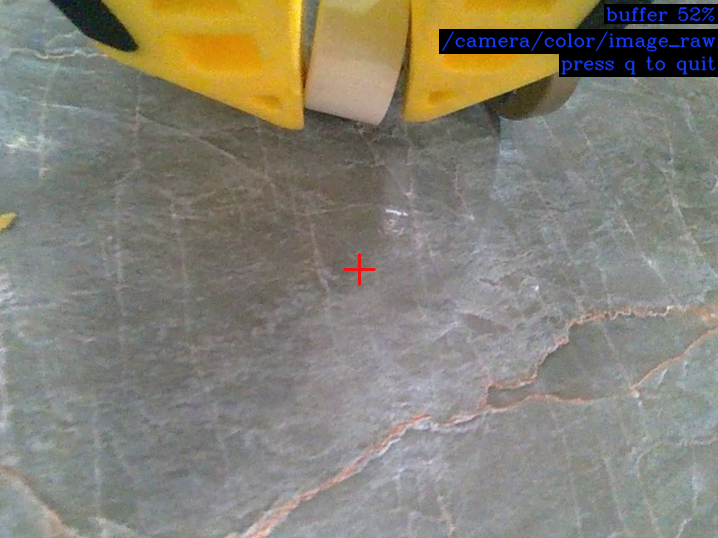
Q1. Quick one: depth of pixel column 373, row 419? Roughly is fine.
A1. 8 centimetres

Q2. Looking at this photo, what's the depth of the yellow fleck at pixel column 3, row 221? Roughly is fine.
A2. 7 centimetres

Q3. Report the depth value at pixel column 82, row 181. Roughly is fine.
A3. 8 centimetres

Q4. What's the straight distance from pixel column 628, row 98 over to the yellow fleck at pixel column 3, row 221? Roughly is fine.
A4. 15 centimetres

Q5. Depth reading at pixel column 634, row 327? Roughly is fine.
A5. 11 centimetres

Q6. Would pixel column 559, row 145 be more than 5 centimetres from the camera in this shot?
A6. yes

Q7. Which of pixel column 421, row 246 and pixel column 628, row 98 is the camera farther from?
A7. pixel column 628, row 98

